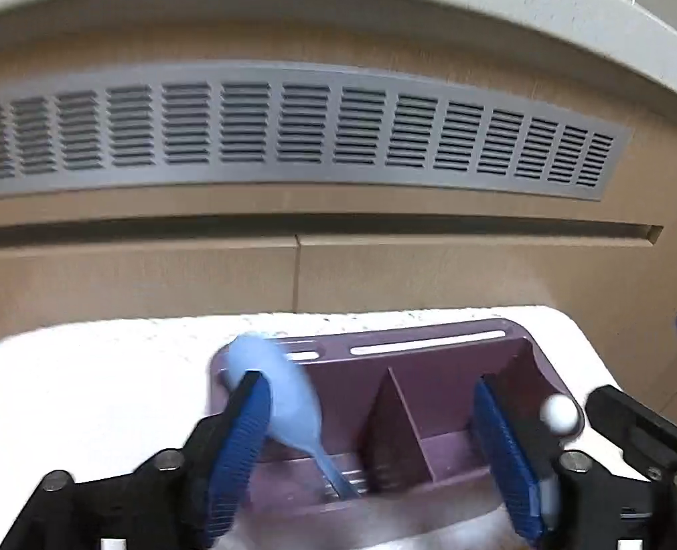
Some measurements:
Distance of the spot at pixel (x=315, y=36) from the lens (inches)? Reply in plain English. The camera is 8.6 in from the spot at pixel (x=315, y=36).
The spot at pixel (x=593, y=85): more than 20 in from the lens or not? No.
is the spot at pixel (x=331, y=520) nearer to camera compared to the spot at pixel (x=470, y=463) Yes.
What is the distance between the camera and the spot at pixel (x=213, y=390) (inches)? Reply in plain English. Maybe 7.3 in.
Answer this for the image: the spot at pixel (x=166, y=15) closer to the camera than the spot at pixel (x=134, y=166)? Yes.
Can you estimate how far the spot at pixel (x=134, y=166) is from the spot at pixel (x=166, y=15) (inches)? Reply in plain English. Estimated: 3.9 in.
